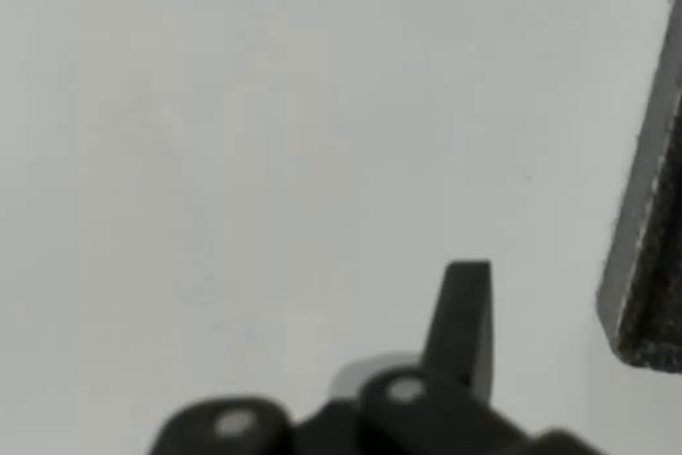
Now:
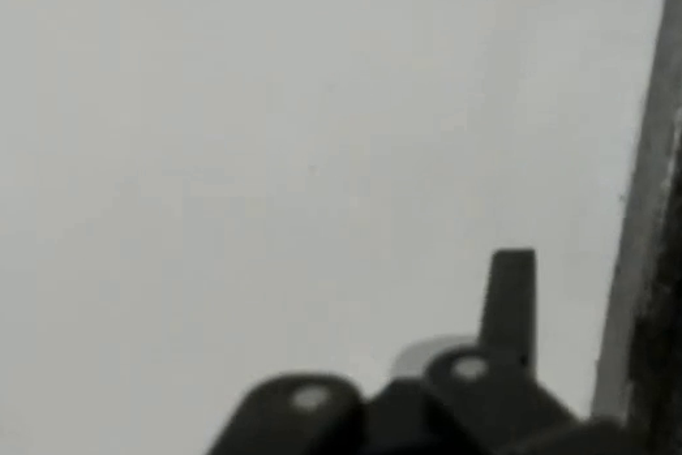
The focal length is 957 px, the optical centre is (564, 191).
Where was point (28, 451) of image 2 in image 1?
[181, 171]
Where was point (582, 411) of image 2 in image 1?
[622, 176]
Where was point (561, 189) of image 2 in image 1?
out of view
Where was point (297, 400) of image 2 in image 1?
on the gripper
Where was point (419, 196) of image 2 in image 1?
out of view
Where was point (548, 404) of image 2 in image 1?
on the gripper
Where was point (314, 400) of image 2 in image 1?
on the gripper
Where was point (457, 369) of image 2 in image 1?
on the gripper
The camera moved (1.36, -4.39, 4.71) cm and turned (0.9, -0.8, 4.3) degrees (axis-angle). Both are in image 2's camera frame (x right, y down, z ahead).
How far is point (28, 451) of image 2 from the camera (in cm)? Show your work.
Same point in image 1: (181, 171)
Lens distortion: small
Without the rotation = (181, 171) rotated by (-0.9, 0.8, -4.3) degrees = (197, 214)
Disparity in y = 214 - 451 = -237 px
Pixels from centre = 214 - 191 = 23 px
Depth = (focal length × move down - pixels from centre × move ahead) / disparity = (957 × (-4.39) - 23 × 4.71) / (-237) = (-4201.23 - 108.33) / (-237) = -4309.56 / (-237) = 18.2 cm
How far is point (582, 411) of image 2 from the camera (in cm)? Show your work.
Same point in image 1: (622, 176)
Lens distortion: small
Without the rotation = (622, 176) rotated by (-0.9, 0.8, -4.3) degrees = (635, 186)
Disparity in y = 186 - 411 = -225 px
Pixels from centre = 186 - 191 = -5 px
Depth = (focal length × move down - pixels from centre × move ahead) / disparity = (957 × (-4.39) - (-5) × 4.71) / (-225) = (-4201.23 - (-23.55)) / (-225) = -4177.68 / (-225) = 18.6 cm
